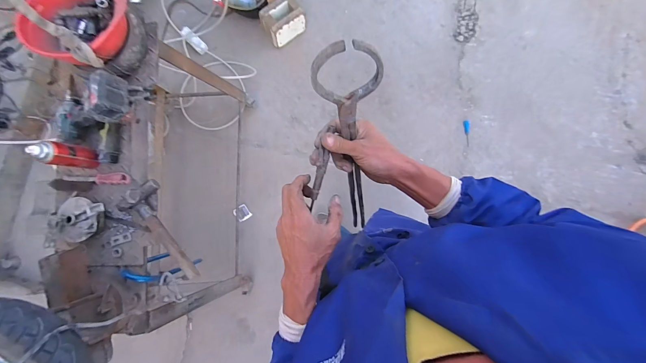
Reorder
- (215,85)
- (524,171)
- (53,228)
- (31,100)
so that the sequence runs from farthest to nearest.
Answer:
(524,171) > (31,100) > (215,85) > (53,228)

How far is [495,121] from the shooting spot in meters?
1.801

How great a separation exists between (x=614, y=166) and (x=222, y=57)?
276.9 cm

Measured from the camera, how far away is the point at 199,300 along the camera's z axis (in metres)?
1.125

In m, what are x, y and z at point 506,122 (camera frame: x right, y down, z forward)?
(1.161, -0.372, 1.799)

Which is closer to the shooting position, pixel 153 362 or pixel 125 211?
pixel 125 211

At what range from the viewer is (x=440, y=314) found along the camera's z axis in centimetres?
23.9

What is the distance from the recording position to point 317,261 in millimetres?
422

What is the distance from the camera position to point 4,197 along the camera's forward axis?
4.758 ft

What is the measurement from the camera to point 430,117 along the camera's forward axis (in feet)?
5.724

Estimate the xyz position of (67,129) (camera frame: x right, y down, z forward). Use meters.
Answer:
(-0.756, -0.153, 0.841)

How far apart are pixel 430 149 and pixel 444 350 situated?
65.39 inches

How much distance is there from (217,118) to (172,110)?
280 mm

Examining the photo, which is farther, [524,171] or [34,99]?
[524,171]

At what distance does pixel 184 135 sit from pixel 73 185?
0.872 metres

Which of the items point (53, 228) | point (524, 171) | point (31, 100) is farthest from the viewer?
point (524, 171)

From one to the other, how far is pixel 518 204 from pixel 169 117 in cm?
180.6

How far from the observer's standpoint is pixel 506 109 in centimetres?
179.8

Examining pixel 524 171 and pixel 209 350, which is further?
pixel 524 171

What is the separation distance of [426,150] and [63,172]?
1.688 metres

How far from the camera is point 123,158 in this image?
87.9cm

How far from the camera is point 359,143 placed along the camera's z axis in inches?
16.65

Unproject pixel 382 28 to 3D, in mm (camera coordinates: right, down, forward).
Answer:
(376, -961, 1781)
